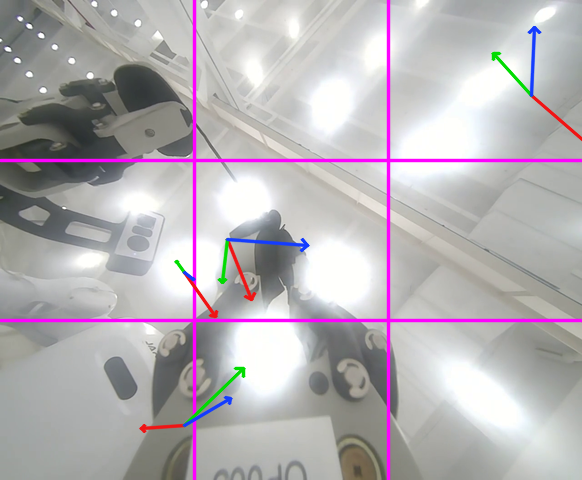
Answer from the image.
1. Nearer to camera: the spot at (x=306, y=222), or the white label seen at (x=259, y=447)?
the white label seen at (x=259, y=447)
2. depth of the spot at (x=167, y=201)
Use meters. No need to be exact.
approx. 4.4m
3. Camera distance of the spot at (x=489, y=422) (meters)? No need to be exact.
approx. 3.9m
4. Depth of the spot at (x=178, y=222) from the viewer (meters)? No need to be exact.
approx. 4.3m
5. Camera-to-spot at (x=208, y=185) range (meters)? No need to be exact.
approx. 4.3m
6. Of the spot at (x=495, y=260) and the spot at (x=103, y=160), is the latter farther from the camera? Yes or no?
no
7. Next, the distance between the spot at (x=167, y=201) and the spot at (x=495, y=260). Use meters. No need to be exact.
approx. 6.9m
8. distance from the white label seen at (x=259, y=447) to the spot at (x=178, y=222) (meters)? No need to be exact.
approx. 4.7m
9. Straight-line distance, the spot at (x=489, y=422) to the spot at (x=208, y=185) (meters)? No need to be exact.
approx. 7.3m
